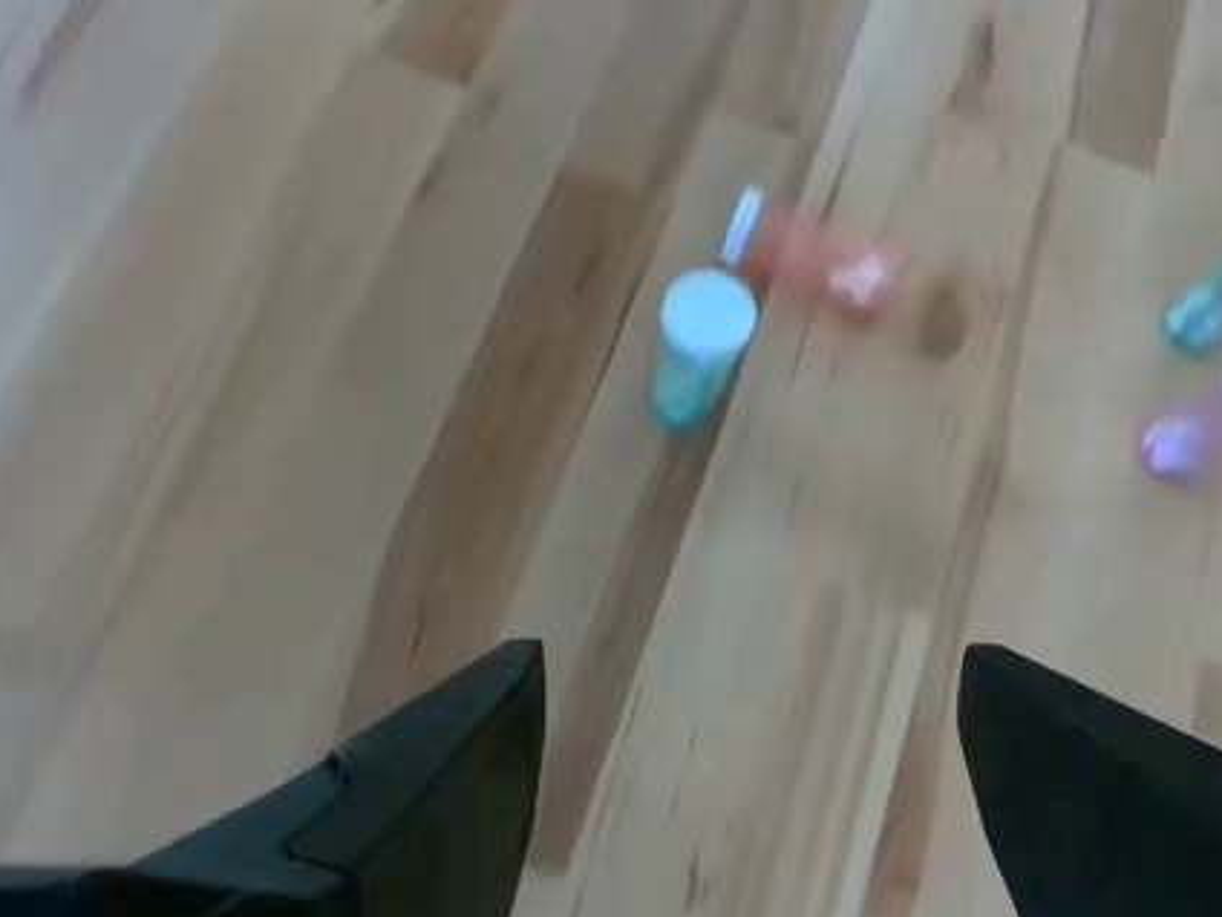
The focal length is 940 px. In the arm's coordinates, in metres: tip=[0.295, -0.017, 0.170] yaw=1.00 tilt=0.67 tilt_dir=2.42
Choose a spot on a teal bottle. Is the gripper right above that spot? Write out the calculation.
Teal bottle: pixel (696, 341)
Where the gripper would land: (651, 778)
Gap right in the picture: about 0.006 m
Gap up in the picture: about 0.114 m
Picture right, in the arm's axes = (cos(yaw), sin(yaw)) = (cos(1.00), sin(1.00)) = (0.540, 0.841)
Picture up, in the arm's axes = (-sin(yaw), cos(yaw)) = (-0.841, 0.540)
Move = gap right * picture right + gap up * picture up = 0.006 * (0.540, 0.841) + 0.114 * (-0.841, 0.540) = (-0.093, 0.067) m
New position = tip + move = (0.295, -0.017) + (-0.093, 0.067) = (0.202, 0.050) m
Length of the move = sqrt((-0.093)^2 + 0.067^2) = 0.115 m
Lined up (within 0.02 m)? 0.115 >= 0.02, so no
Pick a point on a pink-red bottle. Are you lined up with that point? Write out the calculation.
Pink-red bottle: pixel (822, 260)
Where the gripper would land: (651, 778)
Gap right in the picture: about 0.060 m
Gap up in the picture: about 0.184 m
Picture right, in the arm's axes = (cos(yaw), sin(yaw)) = (cos(1.00), sin(1.00)) = (0.540, 0.841)
Picture up, in the arm's axes = (-sin(yaw), cos(yaw)) = (-0.841, 0.540)
Move = gap right * picture right + gap up * picture up = 0.060 * (0.540, 0.841) + 0.184 * (-0.841, 0.540) = (-0.122, 0.150) m
New position = tip + move = (0.295, -0.017) + (-0.122, 0.150) = (0.173, 0.133) m
Length of the move = sqrt((-0.122)^2 + 0.150^2) = 0.193 m
Lined up (within 0.02 m)? 0.193 >= 0.02, so no
